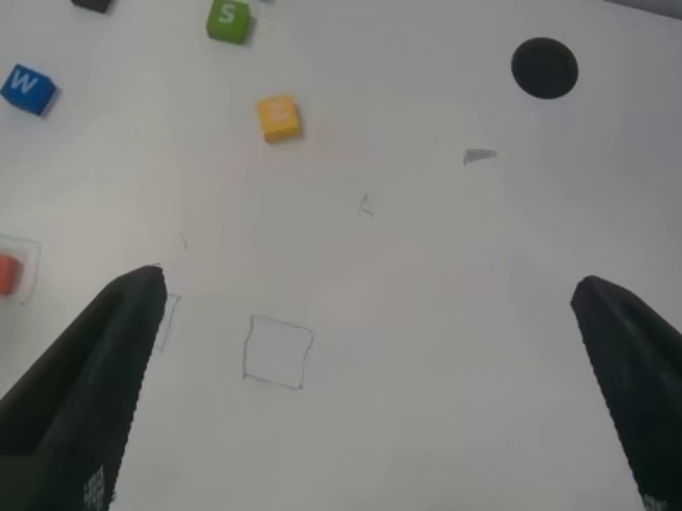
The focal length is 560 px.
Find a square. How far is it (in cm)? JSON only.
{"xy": [279, 340], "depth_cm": 43.3}
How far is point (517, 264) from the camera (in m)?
0.451
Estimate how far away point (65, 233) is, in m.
0.440
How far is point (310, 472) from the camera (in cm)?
41.8
